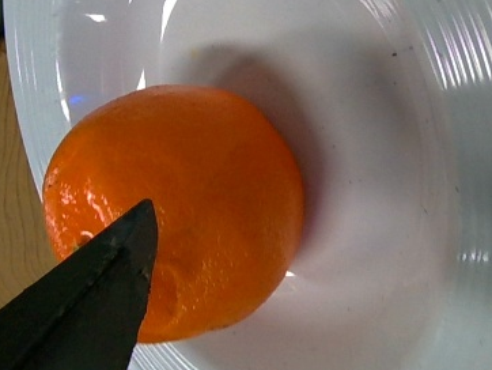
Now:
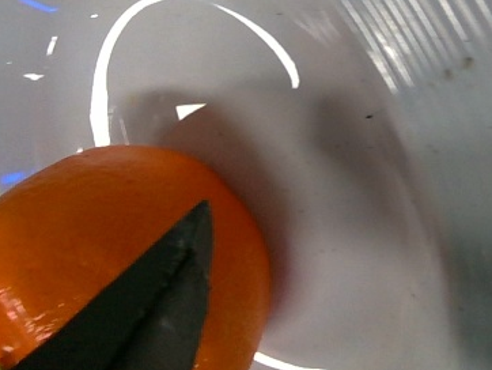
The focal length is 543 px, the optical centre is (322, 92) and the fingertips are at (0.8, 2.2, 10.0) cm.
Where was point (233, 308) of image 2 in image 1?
[271, 216]
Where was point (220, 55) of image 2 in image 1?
[272, 7]
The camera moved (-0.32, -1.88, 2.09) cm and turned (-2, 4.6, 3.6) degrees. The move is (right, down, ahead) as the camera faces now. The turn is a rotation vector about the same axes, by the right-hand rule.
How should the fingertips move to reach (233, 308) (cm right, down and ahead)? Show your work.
In image 1: (271, 216)
Lens distortion: small
Without the rotation = (271, 216) rotated by (2, -4.6, -3.6) degrees = (235, 202)
Disparity in y = 202 - 308 = -106 px
Pixels from centre = 202 - 92 = 110 px
Depth = (focal length · move down - pixels from centre · move ahead) / disparity = (543 · (-1.88) - 110 · 2.09) / (-106) = (-1020.84 - 229.9) / (-106) = -1250.74 / (-106) = 11.8 cm
Right of the camera = (x - centre x) · depth / focal length = (233 - 322) · 11.8 / 543 = -1.9 cm
Down from the camera = (y - centre y) · depth / focal length = (308 - 92) · 11.8 / 543 = 4.7 cm
From the fingertips = (right, down, depth) - fingertips = (-1.9, 4.7, 11.8) - (0.8, 2.2, 10.0) = (-2.7, 2.5, 1.8) cm
Between the fingers? no
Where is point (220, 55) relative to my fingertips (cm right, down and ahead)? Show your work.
In image 1: (272, 7)
Lens distortion: small
Without the rotation = (272, 7) rotated by (2, -4.6, -3.6) degrees = (221, -9)
Disparity in y = -9 - 55 = -64 px
Pixels from centre = -9 - 92 = -101 px
Depth = (focal length · move down - pixels from centre · move ahead) / disparity = (543 · (-1.88) - (-101) · 2.09) / (-64) = (-1020.84 - (-211.09)) / (-64) = -809.75 / (-64) = 12.7 cm
Right of the camera = (x - centre x) · depth / focal length = (220 - 322) · 12.7 / 543 = -2.4 cm
Down from the camera = (y - centre y) · depth / focal length = (55 - 92) · 12.7 / 543 = -0.9 cm
From the fingertips = (right, down, depth) - fingertips = (-2.4, -0.9, 12.7) - (0.8, 2.2, 10.0) = (-3.2, -3.1, 2.7) cm
Between the fingers? no
